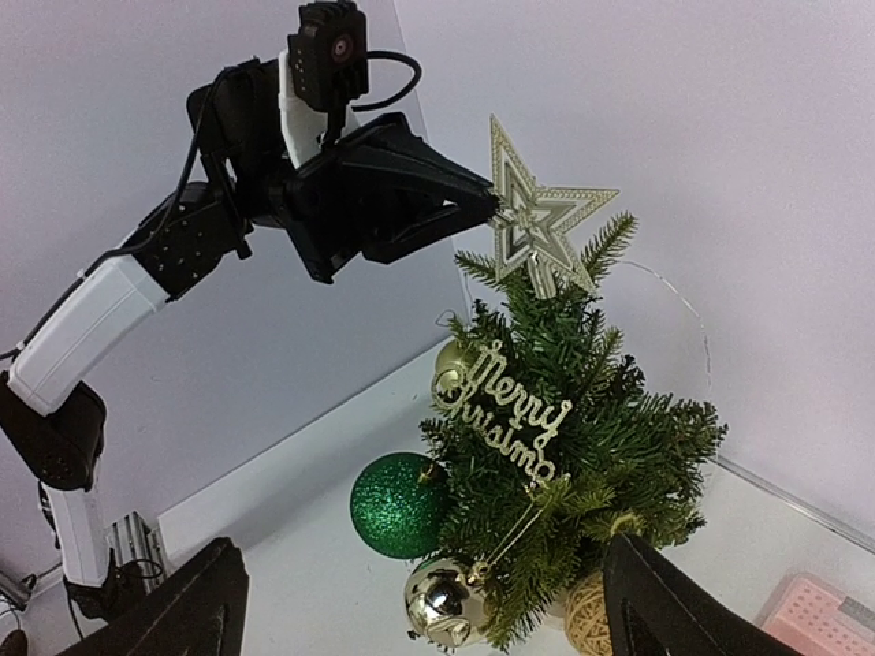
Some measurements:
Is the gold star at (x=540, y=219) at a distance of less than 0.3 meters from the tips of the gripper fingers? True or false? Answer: True.
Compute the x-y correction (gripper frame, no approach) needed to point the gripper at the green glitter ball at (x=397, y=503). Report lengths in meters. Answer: It's 0.017 meters to the left and 0.140 meters down in the gripper's frame.
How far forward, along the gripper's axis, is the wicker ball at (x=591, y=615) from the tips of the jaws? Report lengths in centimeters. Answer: It's 4.9 centimeters.
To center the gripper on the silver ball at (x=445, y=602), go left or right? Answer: I'd say right.
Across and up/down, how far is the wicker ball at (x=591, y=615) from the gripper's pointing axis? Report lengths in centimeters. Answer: The sideways and vertical offset from the gripper's axis to the wicker ball at (x=591, y=615) is 8.2 centimeters to the right and 12.5 centimeters down.
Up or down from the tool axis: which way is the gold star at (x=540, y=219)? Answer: In the tool frame, the vertical direction toward the gold star at (x=540, y=219) is up.
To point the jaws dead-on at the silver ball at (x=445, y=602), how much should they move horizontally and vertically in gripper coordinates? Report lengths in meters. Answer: The sideways and vertical offset from the gripper's axis to the silver ball at (x=445, y=602) is 0.011 meters to the right and 0.139 meters down.
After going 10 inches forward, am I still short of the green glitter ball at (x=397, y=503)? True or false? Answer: False.
